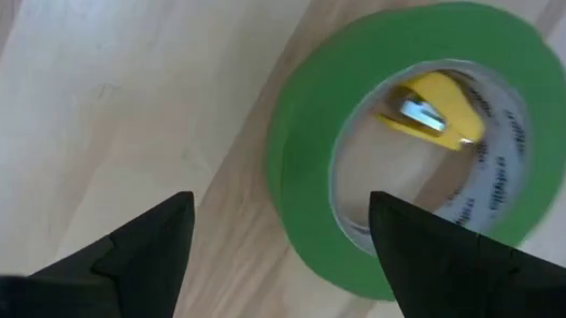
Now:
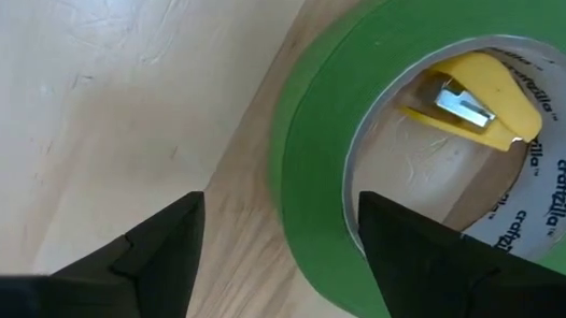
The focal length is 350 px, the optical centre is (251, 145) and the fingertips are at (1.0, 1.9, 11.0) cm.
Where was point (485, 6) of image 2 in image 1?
[441, 38]
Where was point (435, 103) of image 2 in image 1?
[401, 112]
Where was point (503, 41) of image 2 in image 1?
[455, 64]
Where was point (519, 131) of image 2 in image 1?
[467, 135]
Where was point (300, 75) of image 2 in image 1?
[295, 87]
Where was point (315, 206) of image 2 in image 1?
[307, 197]
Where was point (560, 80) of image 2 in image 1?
[498, 95]
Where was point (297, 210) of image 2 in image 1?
[292, 201]
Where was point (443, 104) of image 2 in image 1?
[408, 113]
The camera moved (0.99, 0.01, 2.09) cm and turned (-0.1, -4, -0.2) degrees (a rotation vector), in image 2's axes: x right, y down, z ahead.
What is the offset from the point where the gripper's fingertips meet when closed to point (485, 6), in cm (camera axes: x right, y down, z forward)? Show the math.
Same point in image 1: (441, 38)
Lens distortion: small
Corrected for the turn = (441, 38) rotated by (0.1, 4, 0.2) degrees = (474, 34)
Shift in y = 34 - 6 = 28 px
Pixels from centre = 34 - 145 = -111 px
Depth = (focal length × move down - pixels from centre × move ahead) / shift = (350 × 0.01 - (-111) × 2.09) / 28 = (3.5 - (-231.99)) / 28 = 235.49 / 28 = 8.4 cm
Right of the camera = (x - centre x) × depth / focal length = (485 - 251) × 8.4 / 350 = 5.6 cm
Down from the camera = (y - centre y) × depth / focal length = (6 - 145) × 8.4 / 350 = -3.3 cm
From the fingertips = (right, down, depth) - fingertips = (5.6, -3.3, 8.4) - (1.0, 1.9, 11.0) = (4.6, -5.2, -2.6) cm
If I closed now, would that point be between the fingertips? no
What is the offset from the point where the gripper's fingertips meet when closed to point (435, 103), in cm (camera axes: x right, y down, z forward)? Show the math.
Same point in image 1: (401, 112)
Lens distortion: small
Corrected for the turn = (401, 112) rotated by (0.1, 4, 0.2) degrees = (431, 111)
Shift in y = 111 - 103 = 8 px, too small to triangulate
Estimated depth ≈ 10.9 cm
Right of the camera = (x - centre x) × depth / focal length = (435 - 251) × 10.9 / 350 = 5.7 cm
Down from the camera = (y - centre y) × depth / focal length = (103 - 145) × 10.9 / 350 = -1.3 cm
From the fingertips = (right, down, depth) - fingertips = (5.7, -1.3, 10.9) - (1.0, 1.9, 11.0) = (4.7, -3.2, -0.1) cm
If I closed now, would that point be between the fingertips? no
